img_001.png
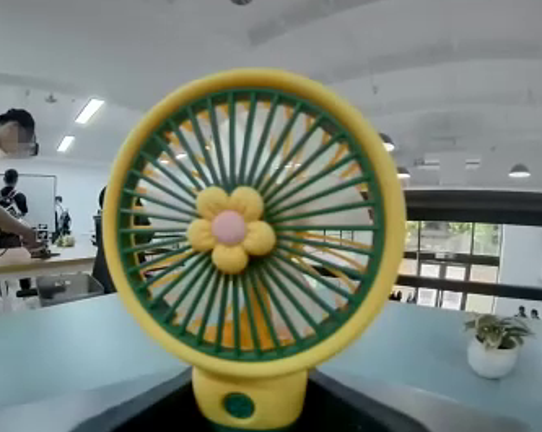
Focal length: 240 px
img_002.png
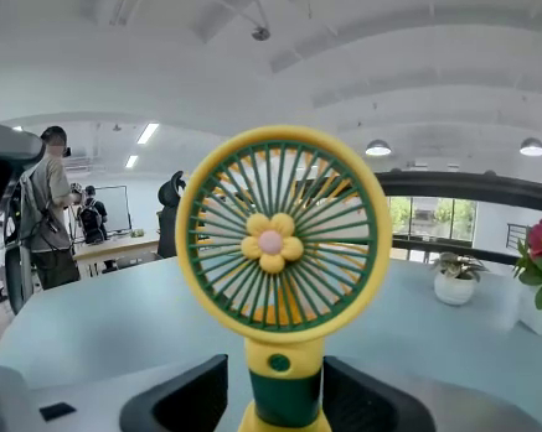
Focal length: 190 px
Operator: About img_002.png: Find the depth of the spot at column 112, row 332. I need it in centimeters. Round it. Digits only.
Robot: 18
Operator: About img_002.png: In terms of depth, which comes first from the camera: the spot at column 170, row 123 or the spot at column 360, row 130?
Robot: spot at column 170, row 123
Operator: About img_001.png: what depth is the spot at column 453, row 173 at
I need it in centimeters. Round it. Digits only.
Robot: 469
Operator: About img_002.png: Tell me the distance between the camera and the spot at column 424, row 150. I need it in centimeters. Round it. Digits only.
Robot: 428
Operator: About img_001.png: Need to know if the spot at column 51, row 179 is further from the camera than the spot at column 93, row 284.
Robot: Yes
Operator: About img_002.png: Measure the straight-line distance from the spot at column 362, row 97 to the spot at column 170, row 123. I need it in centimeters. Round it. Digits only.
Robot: 355
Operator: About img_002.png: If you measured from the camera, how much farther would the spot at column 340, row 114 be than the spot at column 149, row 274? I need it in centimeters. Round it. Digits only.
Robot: 373
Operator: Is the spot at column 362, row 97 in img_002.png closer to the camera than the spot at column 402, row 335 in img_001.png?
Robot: No
